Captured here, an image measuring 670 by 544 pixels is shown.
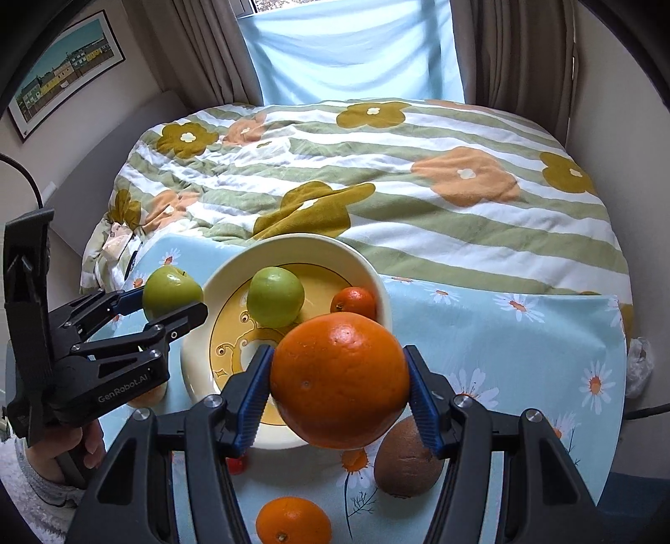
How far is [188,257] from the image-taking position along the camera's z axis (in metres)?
0.34

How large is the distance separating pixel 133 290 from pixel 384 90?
4.664ft

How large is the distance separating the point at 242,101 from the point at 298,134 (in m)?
0.80

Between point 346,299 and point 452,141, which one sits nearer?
point 346,299

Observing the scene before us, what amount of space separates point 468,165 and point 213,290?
0.66 m

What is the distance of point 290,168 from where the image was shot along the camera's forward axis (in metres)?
0.73

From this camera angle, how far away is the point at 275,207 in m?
0.66

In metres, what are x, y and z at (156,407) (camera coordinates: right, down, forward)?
(-0.211, 0.143, 0.223)

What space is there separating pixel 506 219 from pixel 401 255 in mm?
267

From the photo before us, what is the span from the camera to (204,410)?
6.7cm

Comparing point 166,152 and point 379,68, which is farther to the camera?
point 379,68

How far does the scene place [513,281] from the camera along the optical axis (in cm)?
39.0

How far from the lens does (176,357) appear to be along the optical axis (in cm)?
25.4

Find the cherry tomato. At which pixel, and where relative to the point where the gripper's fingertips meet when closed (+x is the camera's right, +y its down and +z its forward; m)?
[237,465], offset (-0.083, 0.113, 0.035)

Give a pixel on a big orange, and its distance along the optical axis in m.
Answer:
[339, 377], 0.085 m

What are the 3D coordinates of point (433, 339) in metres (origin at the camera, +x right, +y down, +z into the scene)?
(0.085, 0.046, 0.209)

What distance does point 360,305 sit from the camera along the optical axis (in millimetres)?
198

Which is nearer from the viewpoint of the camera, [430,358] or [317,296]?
[430,358]

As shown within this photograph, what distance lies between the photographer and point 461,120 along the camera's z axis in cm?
68.0
